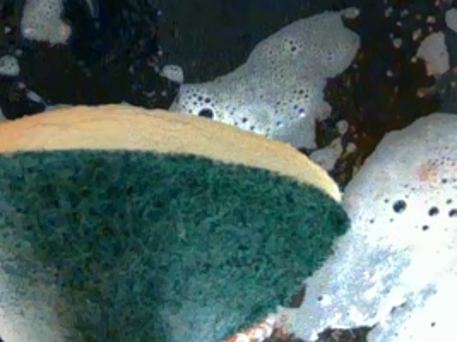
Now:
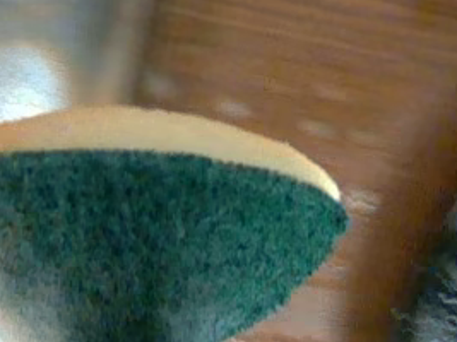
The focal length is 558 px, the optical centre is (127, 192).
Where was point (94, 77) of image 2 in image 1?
out of view
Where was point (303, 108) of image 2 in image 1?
out of view
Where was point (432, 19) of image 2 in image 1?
out of view
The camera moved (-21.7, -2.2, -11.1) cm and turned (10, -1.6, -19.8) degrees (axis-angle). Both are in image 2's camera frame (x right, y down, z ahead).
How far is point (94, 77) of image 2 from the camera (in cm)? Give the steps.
In image 1: out of view, so can't triangulate
Depth: about 25.3 cm
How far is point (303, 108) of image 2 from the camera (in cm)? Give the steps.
In image 1: out of view, so can't triangulate
Depth: about 25.8 cm
